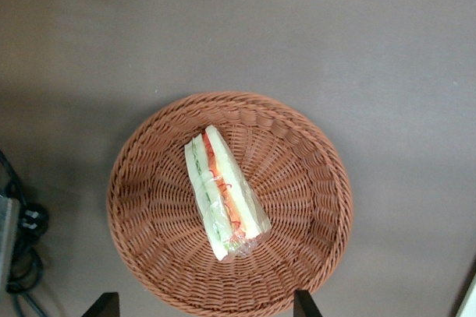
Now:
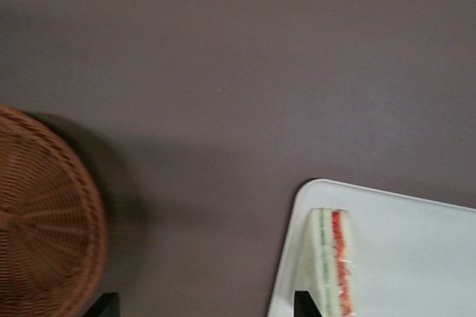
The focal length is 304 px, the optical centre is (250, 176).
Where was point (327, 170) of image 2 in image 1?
out of view
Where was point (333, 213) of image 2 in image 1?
out of view
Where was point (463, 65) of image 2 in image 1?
out of view
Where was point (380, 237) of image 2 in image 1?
out of view
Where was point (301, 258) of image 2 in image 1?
out of view
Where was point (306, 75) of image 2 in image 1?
out of view
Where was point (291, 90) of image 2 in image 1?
out of view
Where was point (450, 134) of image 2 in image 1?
out of view
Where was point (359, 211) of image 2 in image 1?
out of view
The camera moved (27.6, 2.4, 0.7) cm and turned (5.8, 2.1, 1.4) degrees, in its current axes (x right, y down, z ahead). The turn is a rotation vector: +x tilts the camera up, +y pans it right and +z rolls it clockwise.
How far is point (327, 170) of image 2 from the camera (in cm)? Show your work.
Match in image 1: out of view, so can't triangulate
Estimated depth ≈ 40.2 cm
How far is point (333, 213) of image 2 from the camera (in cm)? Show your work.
Match in image 1: out of view, so can't triangulate
Estimated depth ≈ 40.4 cm
